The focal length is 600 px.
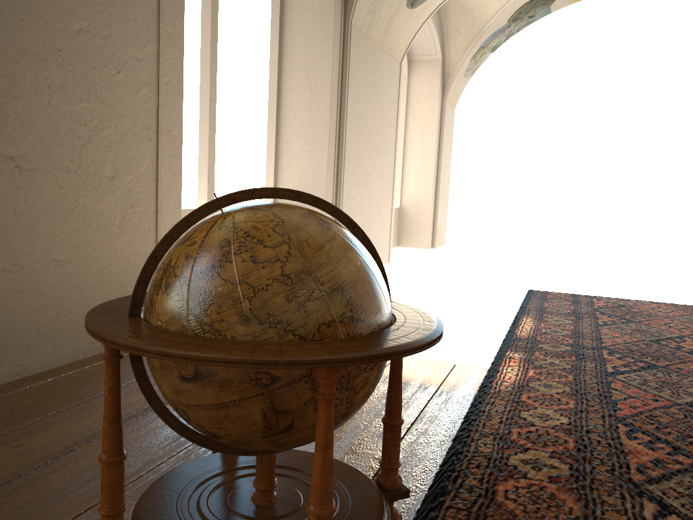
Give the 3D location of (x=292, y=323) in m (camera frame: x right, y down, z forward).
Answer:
(-0.16, 0.16, 1.81)

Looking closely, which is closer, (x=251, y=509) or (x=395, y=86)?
(x=251, y=509)

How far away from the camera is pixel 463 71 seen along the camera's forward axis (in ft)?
55.9

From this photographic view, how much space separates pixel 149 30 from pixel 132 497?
13.4 feet

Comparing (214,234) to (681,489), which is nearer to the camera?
(214,234)

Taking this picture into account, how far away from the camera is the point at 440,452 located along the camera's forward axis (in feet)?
11.2

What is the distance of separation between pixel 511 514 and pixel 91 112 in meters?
4.14

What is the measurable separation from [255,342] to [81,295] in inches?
140

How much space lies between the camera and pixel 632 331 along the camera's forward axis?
695cm

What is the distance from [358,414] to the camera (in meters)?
3.96

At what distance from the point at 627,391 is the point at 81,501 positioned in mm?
3916

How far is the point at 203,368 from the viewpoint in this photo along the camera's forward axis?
1.83 meters

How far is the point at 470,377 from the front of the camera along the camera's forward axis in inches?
193

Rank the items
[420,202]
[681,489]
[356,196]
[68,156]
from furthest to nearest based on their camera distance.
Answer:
1. [420,202]
2. [356,196]
3. [68,156]
4. [681,489]

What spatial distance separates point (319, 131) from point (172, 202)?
13.6ft

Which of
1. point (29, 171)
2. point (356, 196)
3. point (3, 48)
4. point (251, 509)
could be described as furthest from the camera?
point (356, 196)

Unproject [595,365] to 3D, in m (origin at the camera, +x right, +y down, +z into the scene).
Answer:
(2.22, 0.84, 5.35)

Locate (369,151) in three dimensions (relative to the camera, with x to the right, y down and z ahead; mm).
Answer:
(421, -2239, 11136)

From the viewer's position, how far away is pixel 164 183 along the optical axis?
5760mm

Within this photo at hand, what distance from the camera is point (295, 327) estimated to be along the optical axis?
5.96ft

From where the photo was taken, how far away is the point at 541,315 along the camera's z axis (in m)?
7.63

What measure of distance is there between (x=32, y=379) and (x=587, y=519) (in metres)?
3.72
